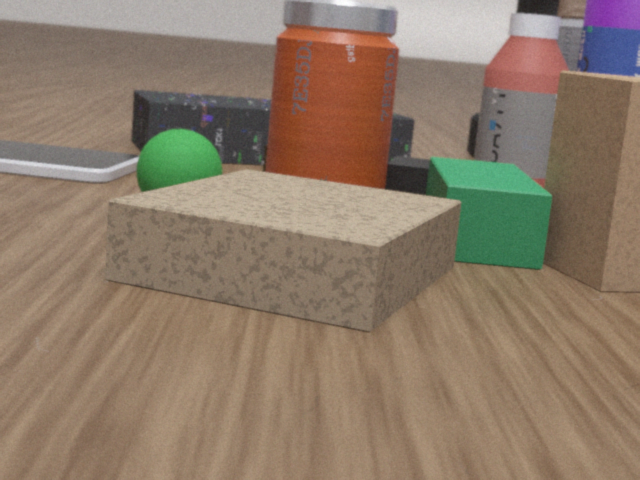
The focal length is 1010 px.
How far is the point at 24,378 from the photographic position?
0.816ft

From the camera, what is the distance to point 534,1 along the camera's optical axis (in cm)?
78.2

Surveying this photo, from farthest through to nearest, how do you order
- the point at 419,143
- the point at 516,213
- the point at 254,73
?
1. the point at 254,73
2. the point at 419,143
3. the point at 516,213

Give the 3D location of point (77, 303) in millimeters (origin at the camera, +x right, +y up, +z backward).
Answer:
(-76, -20, -316)

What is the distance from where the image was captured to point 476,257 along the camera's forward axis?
1.390 feet

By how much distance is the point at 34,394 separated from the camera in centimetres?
23.9

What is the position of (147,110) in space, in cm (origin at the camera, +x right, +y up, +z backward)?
(-11.0, 8.2, -64.0)

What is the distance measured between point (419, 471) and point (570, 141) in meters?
0.236

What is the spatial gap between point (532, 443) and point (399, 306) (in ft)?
0.355

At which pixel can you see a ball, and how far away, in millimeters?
(176, 160), 449 millimeters

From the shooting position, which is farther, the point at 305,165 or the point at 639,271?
the point at 305,165

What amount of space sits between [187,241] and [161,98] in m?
0.346

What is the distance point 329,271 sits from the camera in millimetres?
314

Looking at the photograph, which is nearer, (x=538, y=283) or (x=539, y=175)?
(x=538, y=283)

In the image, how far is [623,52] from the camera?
59.4 cm

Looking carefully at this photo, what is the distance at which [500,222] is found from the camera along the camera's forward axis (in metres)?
0.420

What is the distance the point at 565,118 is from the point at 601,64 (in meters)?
0.199

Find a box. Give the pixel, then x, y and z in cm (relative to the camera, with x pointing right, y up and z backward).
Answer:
(284, 245), at (-1.1, -0.2, -31.8)

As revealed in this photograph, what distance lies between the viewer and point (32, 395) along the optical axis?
238 millimetres
